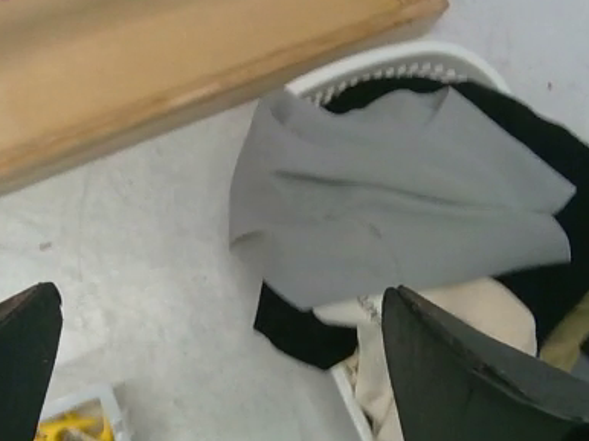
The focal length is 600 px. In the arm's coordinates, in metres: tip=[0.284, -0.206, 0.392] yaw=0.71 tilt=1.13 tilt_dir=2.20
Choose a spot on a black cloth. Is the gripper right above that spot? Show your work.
Black cloth: at (550, 290)
Spot straight below the gripper: (169, 349)
Error right in the image: about 0.255 m
Error up in the image: about 0.037 m
Image right, in the arm's axes = (cos(yaw), sin(yaw)) = (cos(0.71), sin(0.71)) = (0.758, 0.652)
Image up, in the arm's axes = (-sin(yaw), cos(yaw)) = (-0.652, 0.758)
Move = error right * image right + error up * image up = 0.255 * (0.758, 0.652) + 0.037 * (-0.652, 0.758) = (0.169, 0.194) m
Target = tip + move = (0.284, -0.206) + (0.169, 0.194) = (0.453, -0.012) m
Length of the move = sqrt(0.169^2 + 0.194^2) = 0.257 m
Lined up (within 0.02 m)? 0.257 >= 0.02, so no
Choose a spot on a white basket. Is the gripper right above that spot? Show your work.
White basket: at (432, 60)
Spot straight below the gripper: (169, 349)
Error right in the image: about 0.213 m
Error up in the image: about 0.245 m
Image right, in the arm's axes = (cos(yaw), sin(yaw)) = (cos(0.71), sin(0.71)) = (0.758, 0.652)
Image up, in the arm's axes = (-sin(yaw), cos(yaw)) = (-0.652, 0.758)
Move = error right * image right + error up * image up = 0.213 * (0.758, 0.652) + 0.245 * (-0.652, 0.758) = (0.002, 0.325) m
Target = tip + move = (0.284, -0.206) + (0.002, 0.325) = (0.286, 0.119) m
Length of the move = sqrt(0.002^2 + 0.325^2) = 0.325 m
Lined up (within 0.02 m)? 0.325 >= 0.02, so no
